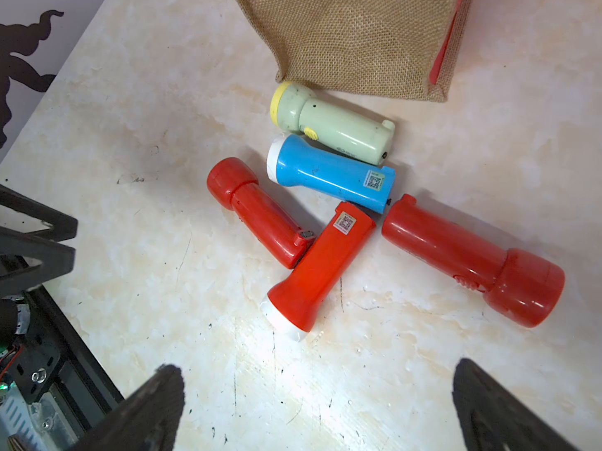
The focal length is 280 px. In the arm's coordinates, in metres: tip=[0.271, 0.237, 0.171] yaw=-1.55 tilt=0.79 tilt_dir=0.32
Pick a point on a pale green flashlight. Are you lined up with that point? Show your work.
Pale green flashlight: pixel (335, 124)
Going straight down, the gripper lands at: (371, 336)
Error right in the picture ≈ -0.020 m
Error up in the picture ≈ 0.175 m
Picture right, in the arm's axes = (cos(yaw), sin(yaw)) = (cos(-1.55), sin(-1.55)) = (0.021, -1.000)
Picture up, in the arm's axes = (-sin(yaw), cos(yaw)) = (1.000, 0.021)
Move = error right × picture right + error up × picture up = -0.020 × (0.021, -1.000) + 0.175 × (1.000, 0.021) = (0.175, 0.024) m
Target = tip + move = (0.271, 0.237) + (0.175, 0.024) = (0.446, 0.261) m
Length of the move = √(0.175² + 0.024²) = 0.177 m
Lined up (within 0.02 m)? 0.177 ≥ 0.02, so no
